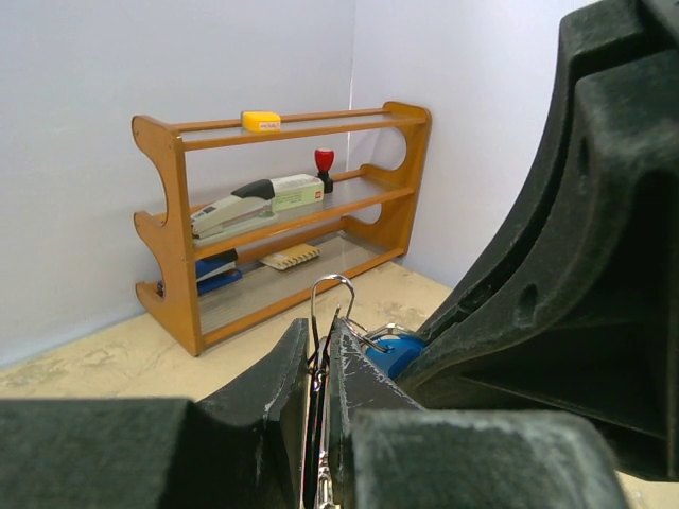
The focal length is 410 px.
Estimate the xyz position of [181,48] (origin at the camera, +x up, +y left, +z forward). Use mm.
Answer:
(301, 234, 587)

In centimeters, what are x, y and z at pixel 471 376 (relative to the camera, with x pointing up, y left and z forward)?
(-3.4, -3.6, 11.6)

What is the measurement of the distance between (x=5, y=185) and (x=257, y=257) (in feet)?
1.34

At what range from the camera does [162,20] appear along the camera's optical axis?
55.7cm

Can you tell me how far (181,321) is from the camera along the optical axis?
1.835ft

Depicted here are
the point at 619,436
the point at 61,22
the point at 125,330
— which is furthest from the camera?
the point at 125,330

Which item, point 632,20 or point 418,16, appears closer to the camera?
point 632,20

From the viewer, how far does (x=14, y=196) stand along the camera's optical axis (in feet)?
1.67

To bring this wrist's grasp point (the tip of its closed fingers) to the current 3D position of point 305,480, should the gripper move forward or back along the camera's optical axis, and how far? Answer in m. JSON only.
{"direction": "back", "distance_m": 0.055}

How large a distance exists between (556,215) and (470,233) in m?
0.72

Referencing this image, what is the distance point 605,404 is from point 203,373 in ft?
1.72

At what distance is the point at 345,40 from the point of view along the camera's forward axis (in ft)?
2.63

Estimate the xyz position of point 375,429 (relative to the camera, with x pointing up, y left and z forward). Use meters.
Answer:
(-0.014, -0.002, 0.033)

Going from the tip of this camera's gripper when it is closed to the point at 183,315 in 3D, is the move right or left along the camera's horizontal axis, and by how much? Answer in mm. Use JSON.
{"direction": "left", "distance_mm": 208}

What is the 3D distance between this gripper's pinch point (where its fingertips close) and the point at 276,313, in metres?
0.53

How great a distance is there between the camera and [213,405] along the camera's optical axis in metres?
0.07

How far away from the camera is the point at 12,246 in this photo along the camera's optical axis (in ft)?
1.72

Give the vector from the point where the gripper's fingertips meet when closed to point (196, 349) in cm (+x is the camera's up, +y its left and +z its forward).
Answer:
(-9.9, 19.3, 41.2)

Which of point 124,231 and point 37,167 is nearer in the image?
point 37,167

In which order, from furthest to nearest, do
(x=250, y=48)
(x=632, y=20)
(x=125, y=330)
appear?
(x=250, y=48), (x=125, y=330), (x=632, y=20)

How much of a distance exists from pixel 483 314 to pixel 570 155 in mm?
43

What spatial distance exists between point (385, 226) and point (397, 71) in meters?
0.31

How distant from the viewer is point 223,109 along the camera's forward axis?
66.8cm

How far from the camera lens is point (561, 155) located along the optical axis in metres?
0.08

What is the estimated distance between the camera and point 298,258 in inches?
31.99

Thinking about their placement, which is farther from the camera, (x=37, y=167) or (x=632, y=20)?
(x=37, y=167)

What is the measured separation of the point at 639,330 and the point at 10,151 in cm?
63.2
